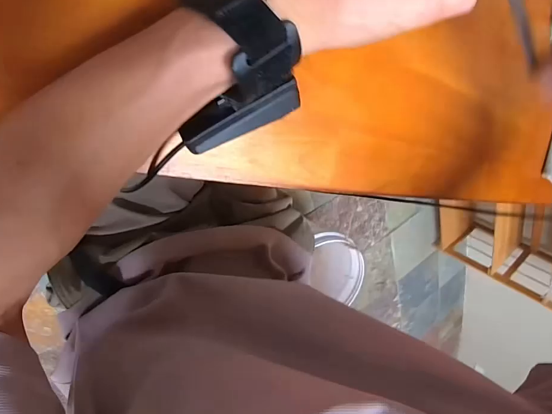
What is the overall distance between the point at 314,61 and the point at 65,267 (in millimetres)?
305

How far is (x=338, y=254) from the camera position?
3.519 feet

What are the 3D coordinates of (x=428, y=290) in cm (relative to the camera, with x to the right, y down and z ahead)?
(80.2, 46.3, 181.3)

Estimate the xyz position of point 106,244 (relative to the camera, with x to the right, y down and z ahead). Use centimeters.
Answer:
(-17.1, 4.1, 34.7)

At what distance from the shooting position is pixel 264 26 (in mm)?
136

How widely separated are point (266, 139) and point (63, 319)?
29.0 centimetres

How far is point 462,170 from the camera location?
372mm

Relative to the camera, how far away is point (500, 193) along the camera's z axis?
43.6cm

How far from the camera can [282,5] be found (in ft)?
0.45

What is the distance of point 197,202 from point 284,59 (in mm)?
281

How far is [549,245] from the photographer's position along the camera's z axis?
51.51 inches

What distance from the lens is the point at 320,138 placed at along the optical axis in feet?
0.87

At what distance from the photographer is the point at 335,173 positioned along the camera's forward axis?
288 mm

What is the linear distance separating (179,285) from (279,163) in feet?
0.53

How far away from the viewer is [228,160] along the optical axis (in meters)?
0.24

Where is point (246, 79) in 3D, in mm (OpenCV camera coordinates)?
(-13, -53, 147)
